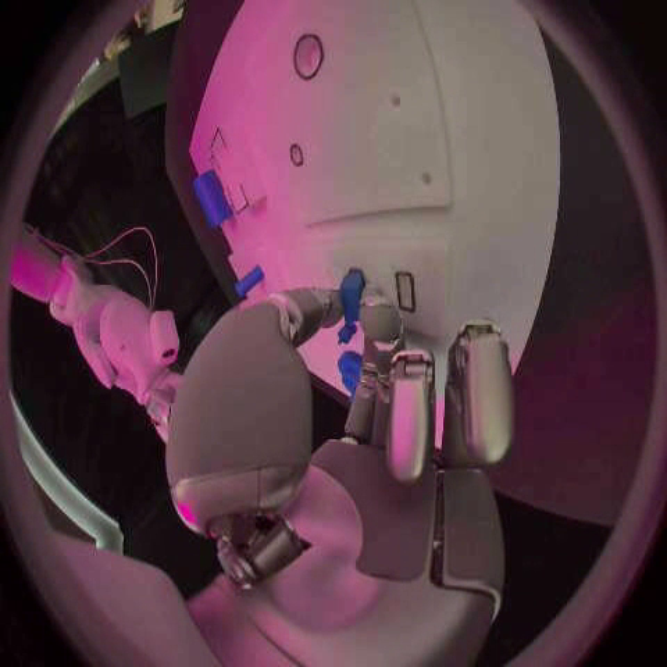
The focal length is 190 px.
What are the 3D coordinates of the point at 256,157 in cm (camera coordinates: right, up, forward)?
(-7.1, 12.6, 13.0)

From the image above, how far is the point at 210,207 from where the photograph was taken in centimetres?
18.7

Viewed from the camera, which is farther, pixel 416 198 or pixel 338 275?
pixel 338 275

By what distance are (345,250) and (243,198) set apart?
0.348 feet

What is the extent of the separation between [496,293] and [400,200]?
0.218ft

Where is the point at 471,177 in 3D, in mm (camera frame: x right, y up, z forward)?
(62, 58, 61)

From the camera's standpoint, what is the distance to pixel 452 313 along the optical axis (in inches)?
4.09

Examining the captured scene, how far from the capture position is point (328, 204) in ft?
0.37

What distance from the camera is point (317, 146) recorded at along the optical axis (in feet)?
0.30

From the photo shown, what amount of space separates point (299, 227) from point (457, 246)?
0.12 metres

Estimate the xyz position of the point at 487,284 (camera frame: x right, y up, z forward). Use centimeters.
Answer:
(8.2, 2.2, 8.1)

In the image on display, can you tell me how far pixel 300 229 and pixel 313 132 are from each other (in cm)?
6.8

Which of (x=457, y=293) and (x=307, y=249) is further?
(x=307, y=249)

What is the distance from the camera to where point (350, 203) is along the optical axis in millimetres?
102

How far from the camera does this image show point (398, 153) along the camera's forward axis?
70mm

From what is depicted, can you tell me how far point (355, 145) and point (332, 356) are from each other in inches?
7.96

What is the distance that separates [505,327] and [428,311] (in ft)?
0.16

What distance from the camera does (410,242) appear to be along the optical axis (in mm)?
97

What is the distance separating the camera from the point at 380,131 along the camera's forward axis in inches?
2.71

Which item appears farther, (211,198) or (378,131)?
(211,198)

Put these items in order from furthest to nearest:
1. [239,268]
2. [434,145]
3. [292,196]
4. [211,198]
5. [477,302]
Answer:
1. [239,268]
2. [211,198]
3. [292,196]
4. [477,302]
5. [434,145]

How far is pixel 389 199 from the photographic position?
0.09 meters

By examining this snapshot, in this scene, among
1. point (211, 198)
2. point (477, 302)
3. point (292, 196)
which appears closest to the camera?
point (477, 302)
